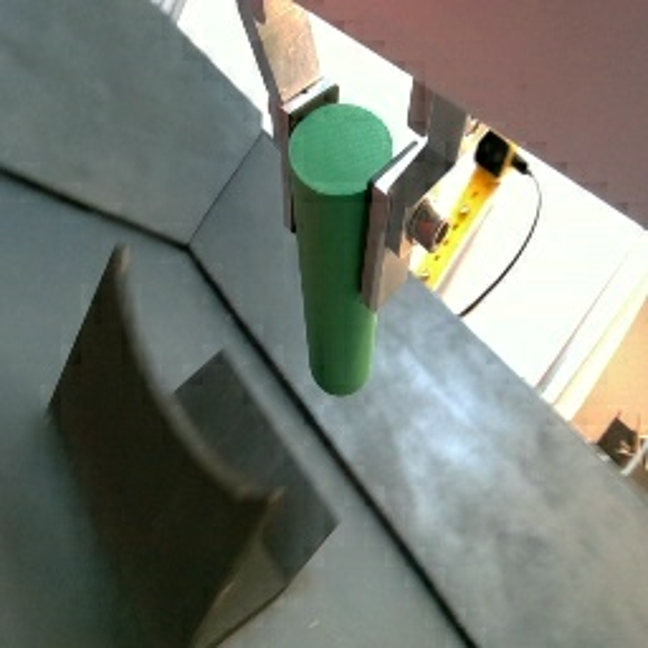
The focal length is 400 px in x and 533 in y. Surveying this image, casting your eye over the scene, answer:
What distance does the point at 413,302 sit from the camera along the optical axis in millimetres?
460

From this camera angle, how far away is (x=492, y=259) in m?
0.538

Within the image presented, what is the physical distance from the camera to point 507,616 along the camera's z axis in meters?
0.306

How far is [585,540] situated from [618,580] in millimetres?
29

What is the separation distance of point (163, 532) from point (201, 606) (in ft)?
0.087

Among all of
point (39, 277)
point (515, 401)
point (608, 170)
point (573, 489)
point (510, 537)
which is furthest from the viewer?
point (515, 401)

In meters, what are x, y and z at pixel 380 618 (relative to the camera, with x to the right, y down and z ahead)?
(0.042, 0.143, 0.256)

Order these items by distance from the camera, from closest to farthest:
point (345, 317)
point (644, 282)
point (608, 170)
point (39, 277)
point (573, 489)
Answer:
point (608, 170)
point (345, 317)
point (39, 277)
point (573, 489)
point (644, 282)

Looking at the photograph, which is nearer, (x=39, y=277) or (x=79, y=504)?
(x=79, y=504)

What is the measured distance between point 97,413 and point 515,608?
1.044ft

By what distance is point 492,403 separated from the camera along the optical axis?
40.1cm

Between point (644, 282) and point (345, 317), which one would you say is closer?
point (345, 317)

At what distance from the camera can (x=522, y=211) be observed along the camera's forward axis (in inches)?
20.83

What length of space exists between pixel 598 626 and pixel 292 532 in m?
0.264

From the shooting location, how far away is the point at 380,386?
40.0 centimetres

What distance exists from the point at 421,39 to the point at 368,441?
1.054ft

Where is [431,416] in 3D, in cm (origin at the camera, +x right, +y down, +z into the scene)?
(11.3, 6.6, 38.8)

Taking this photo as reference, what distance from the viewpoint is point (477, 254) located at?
21.52 inches

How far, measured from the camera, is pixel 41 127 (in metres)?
0.342

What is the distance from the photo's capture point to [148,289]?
358mm

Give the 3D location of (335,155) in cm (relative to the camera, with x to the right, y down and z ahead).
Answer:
(0.6, -3.8, 11.8)

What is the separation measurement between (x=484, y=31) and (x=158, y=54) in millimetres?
481

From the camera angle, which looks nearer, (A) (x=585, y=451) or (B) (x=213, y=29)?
(A) (x=585, y=451)
